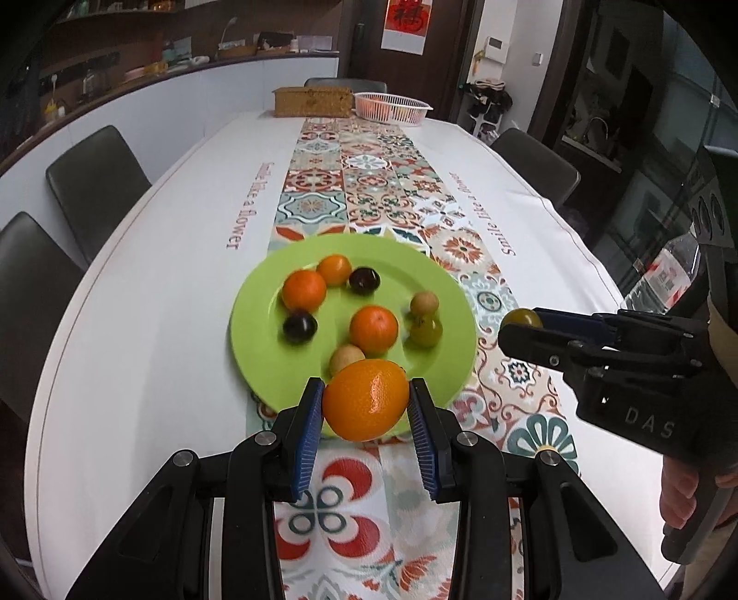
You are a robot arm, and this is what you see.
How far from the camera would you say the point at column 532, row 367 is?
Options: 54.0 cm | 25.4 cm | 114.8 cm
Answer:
25.4 cm
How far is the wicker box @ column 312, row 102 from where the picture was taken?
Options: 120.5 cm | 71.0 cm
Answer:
71.0 cm
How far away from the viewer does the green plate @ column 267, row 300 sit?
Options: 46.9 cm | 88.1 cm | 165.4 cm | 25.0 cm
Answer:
25.0 cm
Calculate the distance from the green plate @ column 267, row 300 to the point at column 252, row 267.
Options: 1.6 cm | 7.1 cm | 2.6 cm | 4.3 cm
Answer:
7.1 cm
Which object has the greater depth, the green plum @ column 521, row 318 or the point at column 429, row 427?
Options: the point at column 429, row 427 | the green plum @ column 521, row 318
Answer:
the green plum @ column 521, row 318
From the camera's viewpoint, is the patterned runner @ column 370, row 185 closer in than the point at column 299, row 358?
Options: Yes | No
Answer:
No
